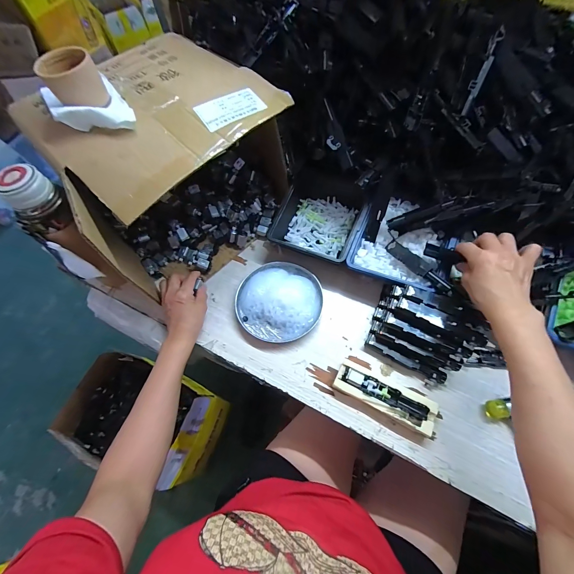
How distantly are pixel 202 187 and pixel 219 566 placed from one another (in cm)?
54.2

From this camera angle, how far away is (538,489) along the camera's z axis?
0.256 metres

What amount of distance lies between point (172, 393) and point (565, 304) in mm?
594

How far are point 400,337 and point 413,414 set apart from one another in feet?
0.344

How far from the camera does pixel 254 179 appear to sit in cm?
57.7

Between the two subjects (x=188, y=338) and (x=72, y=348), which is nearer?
(x=188, y=338)

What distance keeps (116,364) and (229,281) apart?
51.0 cm

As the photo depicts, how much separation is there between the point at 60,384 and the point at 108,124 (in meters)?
1.256

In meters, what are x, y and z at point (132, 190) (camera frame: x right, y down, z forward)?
(-0.187, -0.118, 0.343)

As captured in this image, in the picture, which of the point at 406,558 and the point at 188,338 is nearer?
the point at 188,338

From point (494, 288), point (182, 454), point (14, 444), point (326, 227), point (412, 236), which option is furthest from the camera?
point (14, 444)

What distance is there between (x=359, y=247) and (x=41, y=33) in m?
1.825

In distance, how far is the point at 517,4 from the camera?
383 mm

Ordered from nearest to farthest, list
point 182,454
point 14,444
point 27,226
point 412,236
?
point 27,226
point 412,236
point 182,454
point 14,444

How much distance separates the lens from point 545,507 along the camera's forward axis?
0.810 ft

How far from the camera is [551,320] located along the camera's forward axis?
0.395 m

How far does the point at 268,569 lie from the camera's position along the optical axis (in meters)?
0.224

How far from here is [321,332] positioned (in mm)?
466

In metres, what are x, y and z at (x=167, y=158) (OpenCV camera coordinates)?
(-0.149, -0.160, 0.352)

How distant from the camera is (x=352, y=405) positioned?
410 mm

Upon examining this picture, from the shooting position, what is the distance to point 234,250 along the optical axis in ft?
1.792

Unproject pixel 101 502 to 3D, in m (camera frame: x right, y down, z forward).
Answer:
(-0.190, 0.221, 0.290)

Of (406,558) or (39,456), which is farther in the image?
(39,456)
